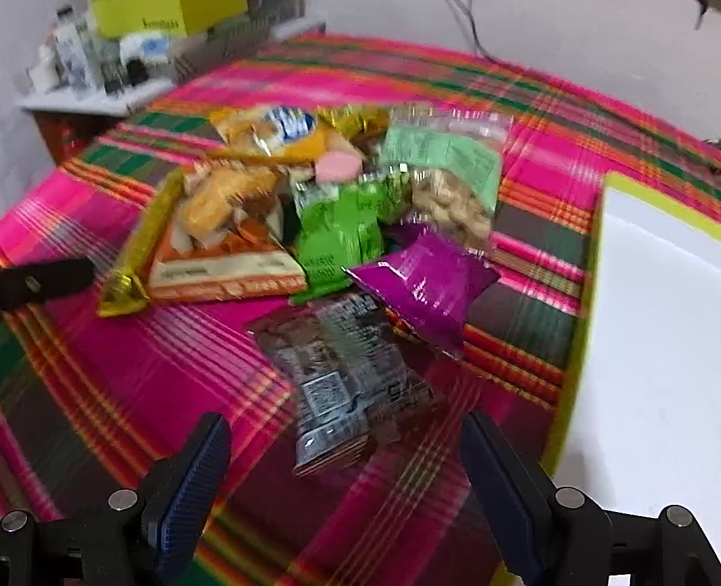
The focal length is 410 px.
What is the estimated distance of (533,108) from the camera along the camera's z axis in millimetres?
376

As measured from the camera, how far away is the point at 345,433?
0.14m

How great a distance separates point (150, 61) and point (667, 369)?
2.319 ft

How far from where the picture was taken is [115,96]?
0.51 m

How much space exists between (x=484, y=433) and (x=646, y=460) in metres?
0.11

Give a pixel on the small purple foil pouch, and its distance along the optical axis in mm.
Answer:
(427, 285), 177 mm

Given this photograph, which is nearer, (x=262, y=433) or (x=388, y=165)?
(x=262, y=433)

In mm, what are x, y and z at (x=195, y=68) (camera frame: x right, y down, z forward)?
(-250, -352, 523)

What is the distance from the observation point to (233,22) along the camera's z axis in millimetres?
555

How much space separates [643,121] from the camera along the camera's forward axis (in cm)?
39.0

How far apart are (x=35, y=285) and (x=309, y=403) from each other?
12.5cm

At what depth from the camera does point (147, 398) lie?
0.571 feet

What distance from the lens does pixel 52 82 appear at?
0.69 metres

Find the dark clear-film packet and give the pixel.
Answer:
(345,371)

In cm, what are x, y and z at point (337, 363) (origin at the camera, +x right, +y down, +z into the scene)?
(-0.9, 2.7, 15.6)

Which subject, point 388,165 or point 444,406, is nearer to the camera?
point 444,406

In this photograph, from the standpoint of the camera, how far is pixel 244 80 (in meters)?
0.45

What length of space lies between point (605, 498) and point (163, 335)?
0.23 metres

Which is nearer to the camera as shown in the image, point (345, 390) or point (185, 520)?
point (185, 520)
